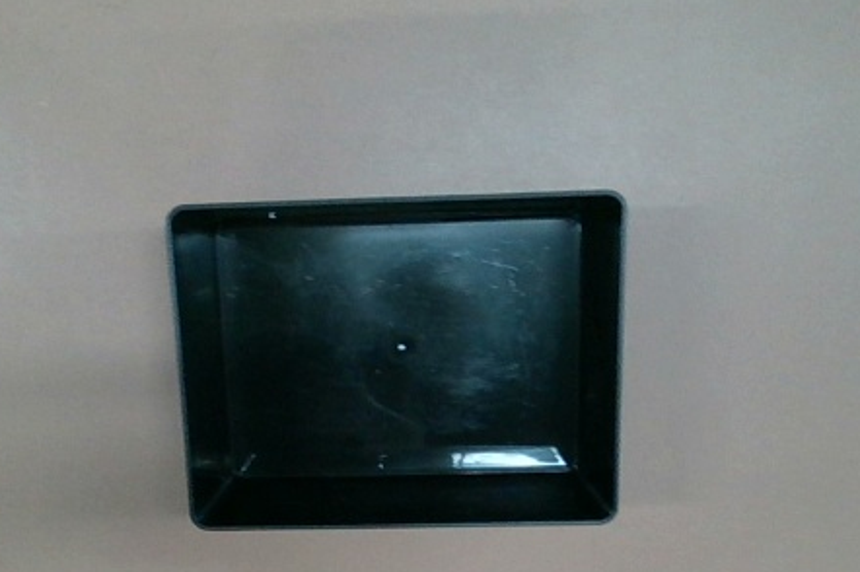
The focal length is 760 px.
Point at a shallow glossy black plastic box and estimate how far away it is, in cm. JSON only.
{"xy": [399, 360], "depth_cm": 64.5}
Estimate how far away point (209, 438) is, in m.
0.61
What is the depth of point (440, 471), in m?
0.66
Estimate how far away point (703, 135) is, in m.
0.59
